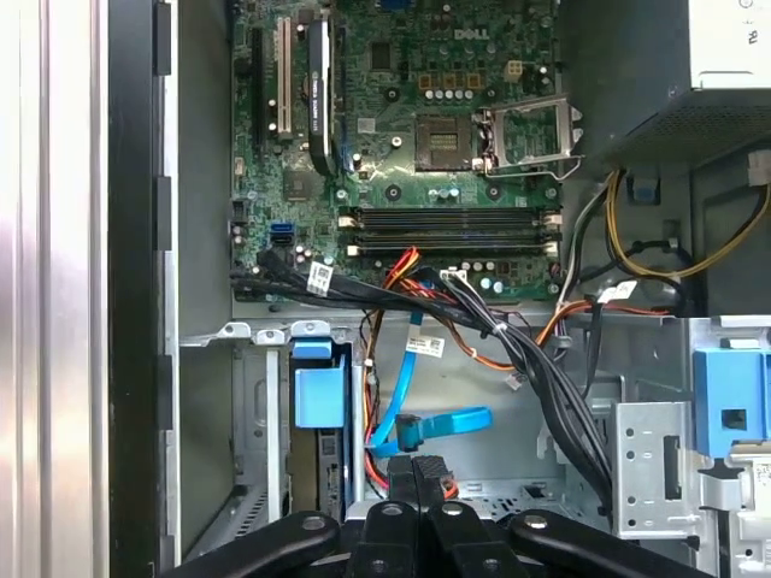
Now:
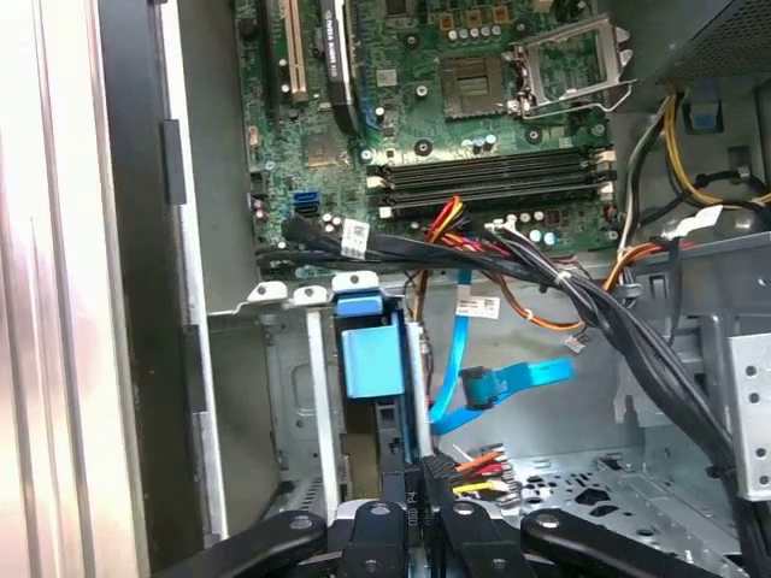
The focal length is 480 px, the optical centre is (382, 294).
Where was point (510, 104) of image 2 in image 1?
[475, 161]
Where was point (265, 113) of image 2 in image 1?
[252, 146]
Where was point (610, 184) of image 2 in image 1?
[554, 245]
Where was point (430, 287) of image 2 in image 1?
[386, 322]
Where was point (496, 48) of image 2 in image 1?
[467, 110]
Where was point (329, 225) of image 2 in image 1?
[300, 256]
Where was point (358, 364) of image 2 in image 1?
[306, 399]
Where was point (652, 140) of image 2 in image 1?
[597, 206]
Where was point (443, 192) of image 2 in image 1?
[408, 235]
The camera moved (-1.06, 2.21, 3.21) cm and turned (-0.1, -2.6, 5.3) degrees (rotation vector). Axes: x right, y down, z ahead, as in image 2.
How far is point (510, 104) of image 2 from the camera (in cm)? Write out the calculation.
Match in image 1: (475, 161)
Lens distortion: small
Without the rotation = (475, 161) rotated by (0.1, 2.6, -5.3) degrees = (485, 150)
Parallax in y = 150 - 104 = 46 px
Pixels from centre = 150 - 294 = -144 px
Depth = (focal length × move down - pixels from centre × move ahead) / parallax = (480 × 2.21 - (-144) × 3.21) / 46 = (1060.8 - (-462.24)) / 46 = 1523.04 / 46 = 33.1 cm
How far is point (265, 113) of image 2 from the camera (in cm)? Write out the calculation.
Match in image 1: (252, 146)
Lens distortion: small
Without the rotation = (252, 146) rotated by (0.1, 2.6, -5.3) degrees = (262, 158)
Parallax in y = 158 - 113 = 45 px
Pixels from centre = 158 - 294 = -136 px
Depth = (focal length × move down - pixels from centre × move ahead) / parallax = (480 × 2.21 - (-136) × 3.21) / 45 = (1060.8 - (-436.56)) / 45 = 1497.36 / 45 = 33.3 cm
